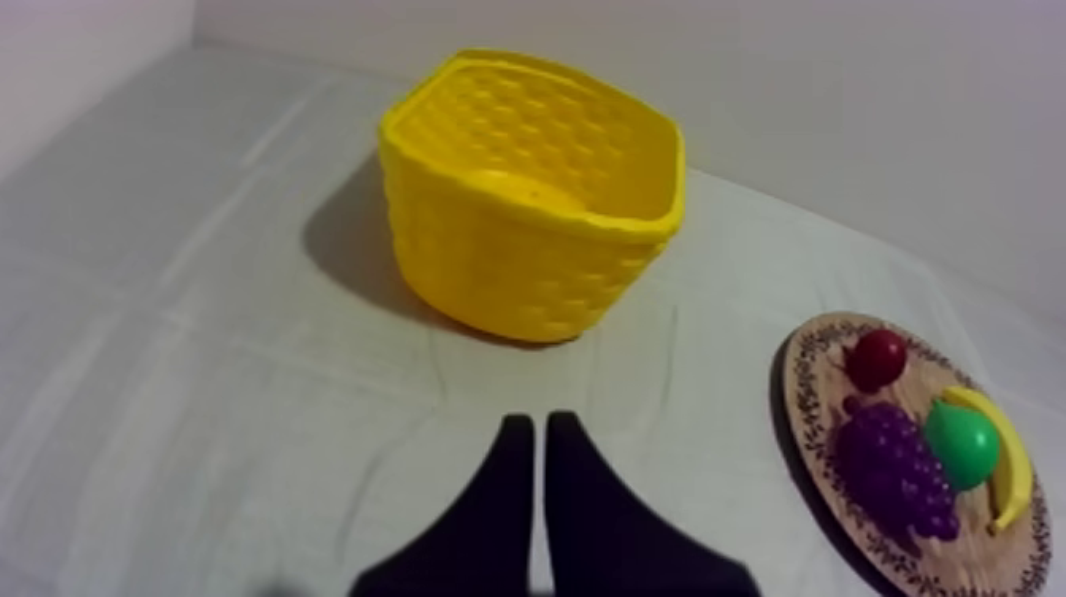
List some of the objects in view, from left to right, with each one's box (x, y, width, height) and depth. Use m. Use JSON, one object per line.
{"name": "yellow plastic basket", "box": [379, 49, 305, 292], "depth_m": 0.536}
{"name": "round wooden plate", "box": [782, 313, 270, 284], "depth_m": 0.353}
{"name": "purple grape bunch", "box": [836, 397, 124, 144], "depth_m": 0.353}
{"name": "red toy fruit", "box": [846, 329, 61, 65], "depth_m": 0.457}
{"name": "green toy fruit", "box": [923, 399, 76, 93], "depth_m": 0.378}
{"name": "yellow toy banana", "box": [942, 386, 92, 147], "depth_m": 0.397}

